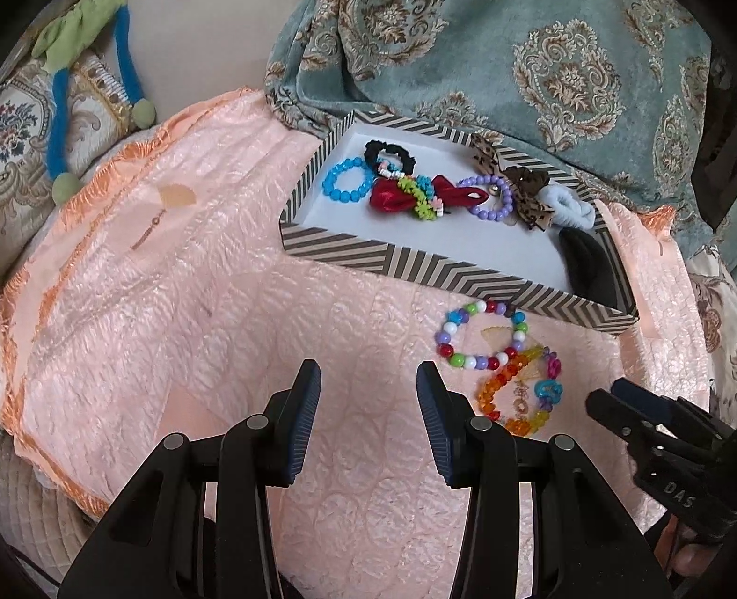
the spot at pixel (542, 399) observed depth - 171 millimeters
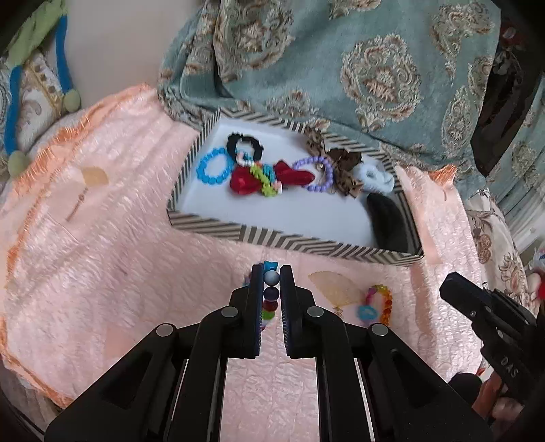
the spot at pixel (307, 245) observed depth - 217 millimeters
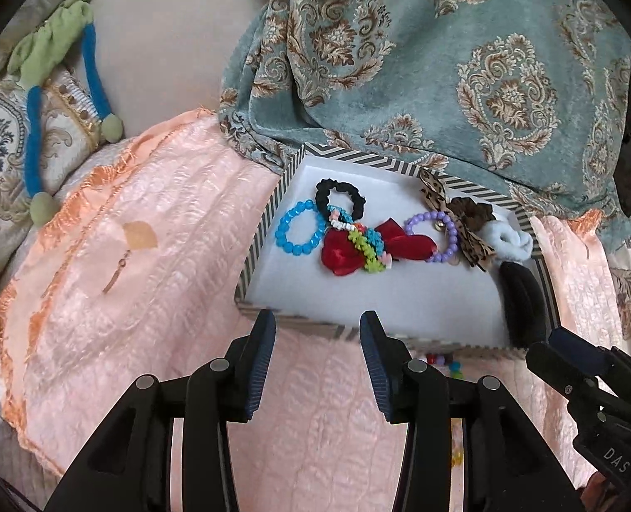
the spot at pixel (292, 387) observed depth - 173 millimeters
